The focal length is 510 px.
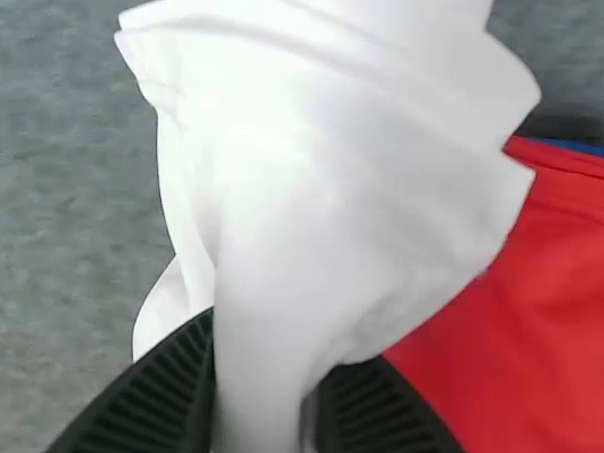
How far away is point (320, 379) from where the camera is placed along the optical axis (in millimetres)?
111

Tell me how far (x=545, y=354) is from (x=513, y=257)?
4.4 cm

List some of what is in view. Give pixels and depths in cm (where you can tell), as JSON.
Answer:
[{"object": "white shirt", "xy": [325, 188]}, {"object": "folded red shirt", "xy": [540, 313], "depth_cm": 21.8}]

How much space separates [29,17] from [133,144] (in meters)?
0.094

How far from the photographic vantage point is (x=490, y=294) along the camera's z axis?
222 millimetres

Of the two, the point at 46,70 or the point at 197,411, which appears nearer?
the point at 197,411

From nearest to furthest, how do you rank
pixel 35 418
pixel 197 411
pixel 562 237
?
pixel 197 411
pixel 562 237
pixel 35 418

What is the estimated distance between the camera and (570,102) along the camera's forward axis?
296mm

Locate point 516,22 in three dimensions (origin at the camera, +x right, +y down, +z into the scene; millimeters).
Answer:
(124, -118, 297)

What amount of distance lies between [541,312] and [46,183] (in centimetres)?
26.4

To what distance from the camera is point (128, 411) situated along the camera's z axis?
0.090 metres

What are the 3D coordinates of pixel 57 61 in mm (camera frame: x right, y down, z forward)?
(-139, -94, 293)

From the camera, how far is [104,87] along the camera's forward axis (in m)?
0.292

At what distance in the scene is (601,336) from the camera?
215 mm

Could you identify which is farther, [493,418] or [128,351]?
[128,351]

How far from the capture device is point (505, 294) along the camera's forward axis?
0.725 ft

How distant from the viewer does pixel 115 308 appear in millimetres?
288

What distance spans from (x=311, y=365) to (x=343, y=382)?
0.010 metres
